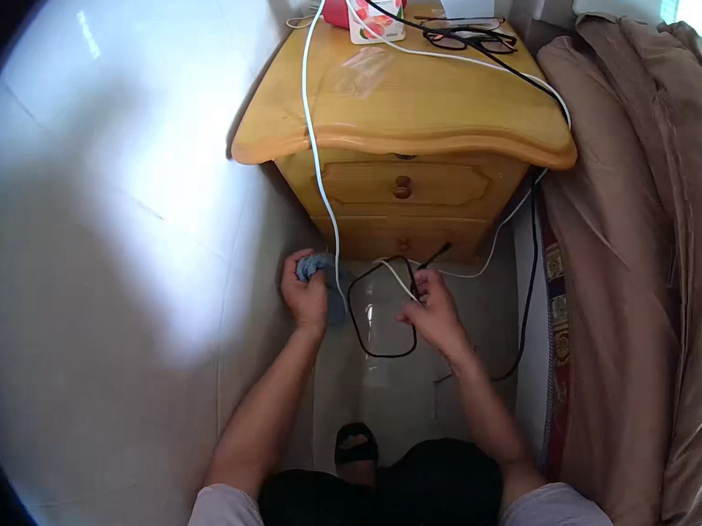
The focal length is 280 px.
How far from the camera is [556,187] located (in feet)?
0.896

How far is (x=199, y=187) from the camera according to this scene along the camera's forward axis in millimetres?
277

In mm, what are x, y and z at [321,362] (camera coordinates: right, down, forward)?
(-78, 244, 665)

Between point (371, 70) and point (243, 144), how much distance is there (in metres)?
0.161

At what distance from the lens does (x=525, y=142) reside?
0.214 m

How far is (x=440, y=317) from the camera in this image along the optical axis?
0.357 metres

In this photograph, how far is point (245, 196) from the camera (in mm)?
359

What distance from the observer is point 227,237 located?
12.86 inches

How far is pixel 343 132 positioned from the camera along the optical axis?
10.09 inches

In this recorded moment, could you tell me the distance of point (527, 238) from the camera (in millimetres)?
473

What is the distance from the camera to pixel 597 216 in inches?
7.72

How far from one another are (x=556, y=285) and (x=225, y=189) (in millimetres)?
443

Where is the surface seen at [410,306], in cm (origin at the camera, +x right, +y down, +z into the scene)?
(8.4, 6.2, 39.2)

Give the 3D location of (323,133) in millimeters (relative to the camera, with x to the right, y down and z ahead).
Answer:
(-31, -132, 264)

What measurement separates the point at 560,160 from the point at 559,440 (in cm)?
34.1
